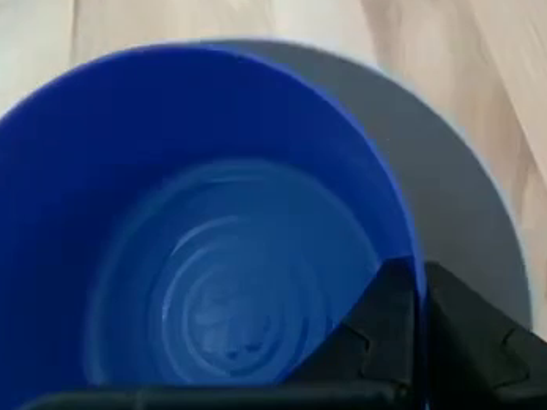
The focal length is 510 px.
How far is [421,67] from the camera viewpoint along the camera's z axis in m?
0.219

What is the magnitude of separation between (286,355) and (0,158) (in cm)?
8.3

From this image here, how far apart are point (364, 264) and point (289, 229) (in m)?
0.023

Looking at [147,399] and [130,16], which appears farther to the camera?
[130,16]

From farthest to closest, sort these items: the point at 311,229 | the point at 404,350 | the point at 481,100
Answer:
the point at 481,100
the point at 311,229
the point at 404,350

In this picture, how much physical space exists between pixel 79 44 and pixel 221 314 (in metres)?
0.167

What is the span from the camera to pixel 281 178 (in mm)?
143

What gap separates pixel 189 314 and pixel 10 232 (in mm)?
48

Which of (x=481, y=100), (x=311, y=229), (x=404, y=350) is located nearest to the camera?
(x=404, y=350)

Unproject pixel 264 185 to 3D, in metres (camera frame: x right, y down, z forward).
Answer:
(-0.002, -0.005, 0.145)

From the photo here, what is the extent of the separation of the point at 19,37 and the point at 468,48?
0.681 feet

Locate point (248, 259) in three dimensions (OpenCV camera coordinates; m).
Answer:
(-0.006, 0.015, 0.143)

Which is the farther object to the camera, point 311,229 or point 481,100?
point 481,100

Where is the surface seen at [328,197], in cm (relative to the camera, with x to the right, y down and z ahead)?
(1.5, -0.2, 13.9)

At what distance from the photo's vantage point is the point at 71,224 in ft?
0.481

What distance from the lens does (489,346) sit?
64mm

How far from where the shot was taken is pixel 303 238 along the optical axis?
13.9 centimetres

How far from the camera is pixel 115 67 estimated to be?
128mm

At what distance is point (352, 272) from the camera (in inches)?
5.25

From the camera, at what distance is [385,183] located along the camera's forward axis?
10.1cm

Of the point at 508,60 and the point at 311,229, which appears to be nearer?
the point at 311,229

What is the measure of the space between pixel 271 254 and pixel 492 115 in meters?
0.122

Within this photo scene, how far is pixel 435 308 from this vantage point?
0.262 ft
